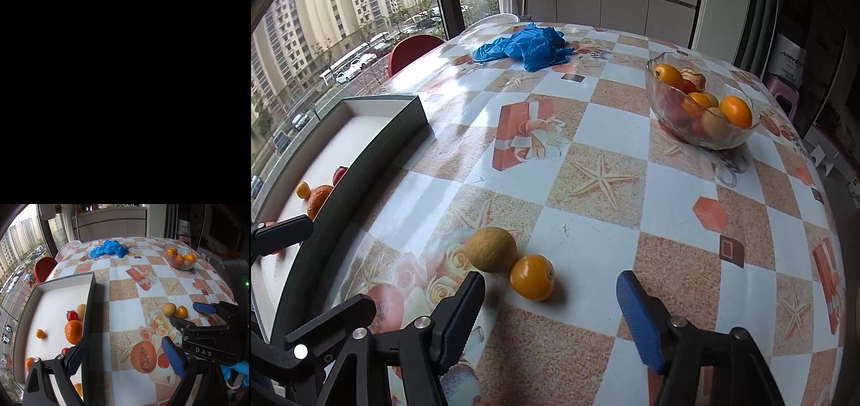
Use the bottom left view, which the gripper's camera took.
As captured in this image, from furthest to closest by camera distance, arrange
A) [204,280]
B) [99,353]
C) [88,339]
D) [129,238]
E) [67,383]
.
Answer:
[129,238]
[204,280]
[99,353]
[88,339]
[67,383]

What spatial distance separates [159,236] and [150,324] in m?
1.580

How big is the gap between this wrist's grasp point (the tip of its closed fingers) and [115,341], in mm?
29

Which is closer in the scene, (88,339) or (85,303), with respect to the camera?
(88,339)

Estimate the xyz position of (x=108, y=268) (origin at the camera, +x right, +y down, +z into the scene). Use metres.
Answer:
(-0.049, -0.126, 0.262)

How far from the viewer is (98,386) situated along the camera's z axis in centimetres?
10.7

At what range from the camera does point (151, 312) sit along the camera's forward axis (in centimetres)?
17.5

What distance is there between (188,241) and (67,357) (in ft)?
6.506

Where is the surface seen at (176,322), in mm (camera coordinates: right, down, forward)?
(84, 19, 141)

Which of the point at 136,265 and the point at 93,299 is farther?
the point at 136,265

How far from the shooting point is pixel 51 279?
10.03 inches

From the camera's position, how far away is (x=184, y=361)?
0.061 metres

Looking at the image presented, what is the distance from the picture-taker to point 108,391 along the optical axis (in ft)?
0.341

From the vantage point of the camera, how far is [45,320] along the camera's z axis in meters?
0.164

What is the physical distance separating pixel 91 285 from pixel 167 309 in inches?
5.89

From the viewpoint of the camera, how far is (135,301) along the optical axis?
19.0 centimetres

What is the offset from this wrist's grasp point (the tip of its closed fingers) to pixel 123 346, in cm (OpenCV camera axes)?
(-0.4, 2.3, 1.3)

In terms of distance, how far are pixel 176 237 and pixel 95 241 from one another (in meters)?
1.401

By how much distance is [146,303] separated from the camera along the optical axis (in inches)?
7.37

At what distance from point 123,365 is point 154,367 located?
0.156 feet

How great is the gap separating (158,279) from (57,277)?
1.078 ft

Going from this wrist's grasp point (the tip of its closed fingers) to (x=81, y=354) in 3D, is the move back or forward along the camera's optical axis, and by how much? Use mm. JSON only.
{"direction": "back", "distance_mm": 45}

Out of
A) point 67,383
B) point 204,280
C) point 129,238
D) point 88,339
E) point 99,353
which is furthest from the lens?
point 129,238

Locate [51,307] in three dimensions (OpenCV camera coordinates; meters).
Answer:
(-0.181, -0.006, 0.184)

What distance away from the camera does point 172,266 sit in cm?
26.4

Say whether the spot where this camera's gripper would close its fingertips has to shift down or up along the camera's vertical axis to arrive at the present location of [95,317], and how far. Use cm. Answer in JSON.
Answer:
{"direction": "up", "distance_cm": 2.1}
